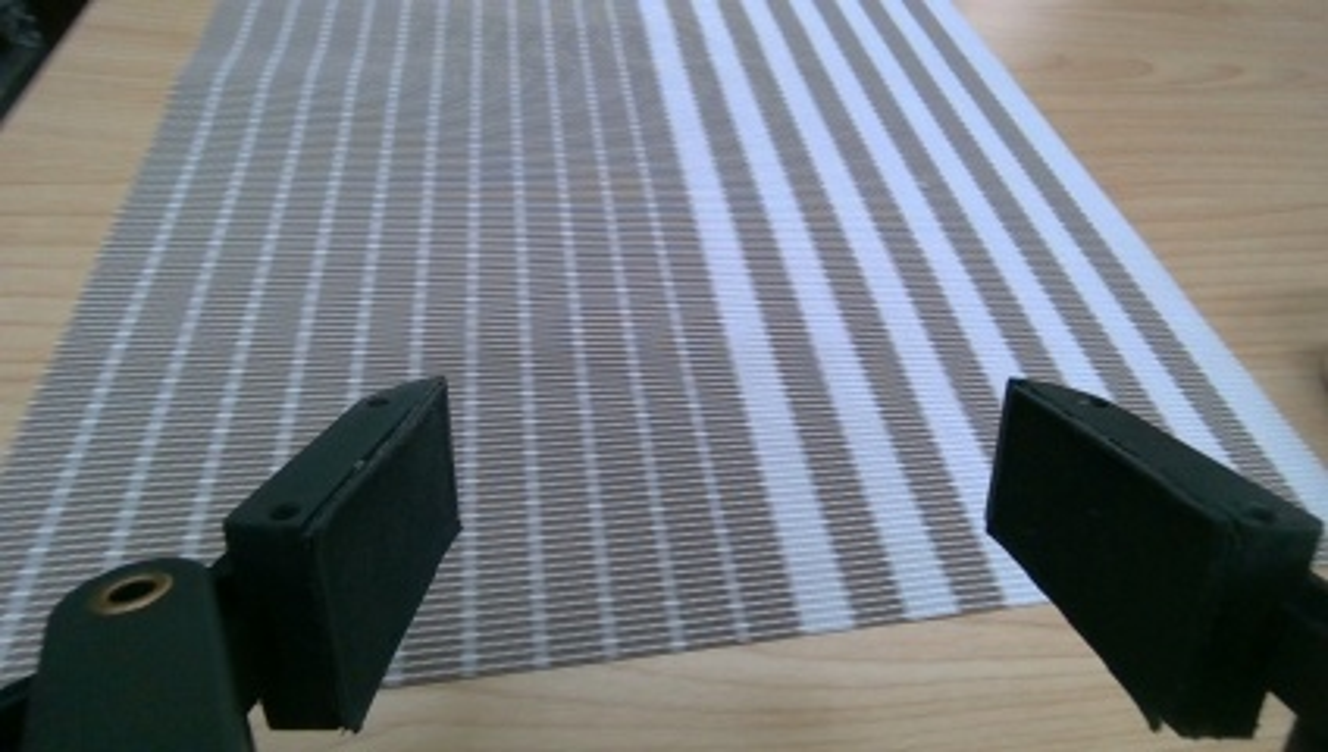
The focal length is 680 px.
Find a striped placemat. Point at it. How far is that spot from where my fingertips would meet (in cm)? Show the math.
Where the fingertips would meet: pixel (722, 421), depth ≈ 11.4 cm
Striped placemat: pixel (725, 227), depth ≈ 19.9 cm
Forward = object depth - fingertip depth = 19.9 - 11.4 = 8.5 cm
Right of the fingertips ≈ 0.8 cm
Down from the fingertips ≈ -5.1 cm
Total distance = sqrt(forward^2 + right^2 + down^2) = sqrt(8.5^2 + 0.8^2 + (-5.1)^2) = 9.9 cm
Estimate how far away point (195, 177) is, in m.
0.183
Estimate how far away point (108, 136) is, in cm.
18.8
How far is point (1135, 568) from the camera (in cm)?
6.9
